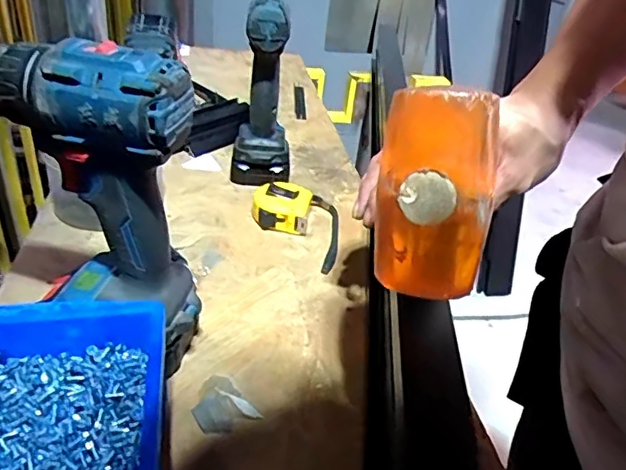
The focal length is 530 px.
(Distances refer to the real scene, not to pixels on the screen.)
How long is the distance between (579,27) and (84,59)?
34.9cm

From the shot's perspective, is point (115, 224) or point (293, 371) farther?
point (293, 371)

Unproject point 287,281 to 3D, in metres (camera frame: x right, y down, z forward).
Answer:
(-0.024, 0.044, 0.501)

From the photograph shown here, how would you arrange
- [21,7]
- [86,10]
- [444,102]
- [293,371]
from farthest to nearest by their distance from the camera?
1. [21,7]
2. [86,10]
3. [293,371]
4. [444,102]

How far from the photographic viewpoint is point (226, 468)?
334mm

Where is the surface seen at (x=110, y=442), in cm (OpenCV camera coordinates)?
(-10.5, 10.7, 27.4)

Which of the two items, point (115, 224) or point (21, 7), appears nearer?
point (115, 224)

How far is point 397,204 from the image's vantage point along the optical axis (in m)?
0.27

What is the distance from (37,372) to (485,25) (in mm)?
2049

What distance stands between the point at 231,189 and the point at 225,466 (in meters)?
0.36

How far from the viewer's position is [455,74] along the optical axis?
6.522ft

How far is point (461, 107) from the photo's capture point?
25.0cm

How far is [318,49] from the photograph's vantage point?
179.5 centimetres

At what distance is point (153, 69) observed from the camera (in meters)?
0.28

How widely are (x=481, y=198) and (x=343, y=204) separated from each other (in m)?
0.38

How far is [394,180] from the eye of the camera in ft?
0.88

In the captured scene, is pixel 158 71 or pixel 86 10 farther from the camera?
pixel 86 10

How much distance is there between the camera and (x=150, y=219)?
0.34 m

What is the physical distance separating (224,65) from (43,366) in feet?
2.70

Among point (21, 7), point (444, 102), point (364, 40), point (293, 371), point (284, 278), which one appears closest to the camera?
point (444, 102)

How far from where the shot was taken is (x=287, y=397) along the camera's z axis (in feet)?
1.27

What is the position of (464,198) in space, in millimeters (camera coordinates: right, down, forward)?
(74, -18, 257)

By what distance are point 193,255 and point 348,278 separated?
153 millimetres
